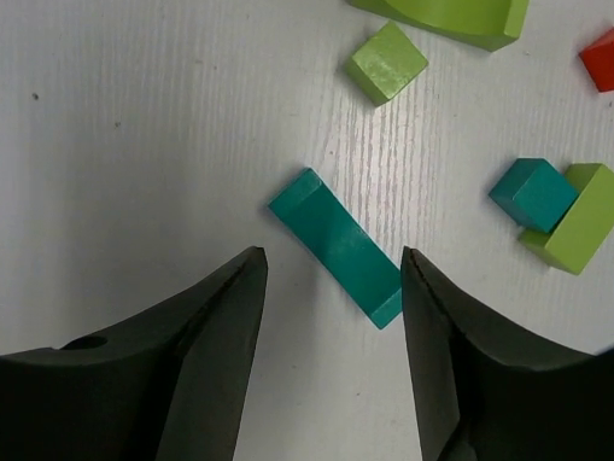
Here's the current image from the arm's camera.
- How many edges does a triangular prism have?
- Nine
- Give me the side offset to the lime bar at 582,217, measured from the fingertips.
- Right by 11 cm.
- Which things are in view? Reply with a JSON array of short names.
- ["teal rectangular block", "teal cube", "green cube", "green rectangular block", "green curved block", "red block", "black gripper fingers", "pale surface"]
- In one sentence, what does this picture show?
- A black two-fingered gripper is positioned over a pale surface with teal, green and red blocks on it.
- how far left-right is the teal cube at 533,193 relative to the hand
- Right by 9 cm.
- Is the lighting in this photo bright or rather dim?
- Rather dim
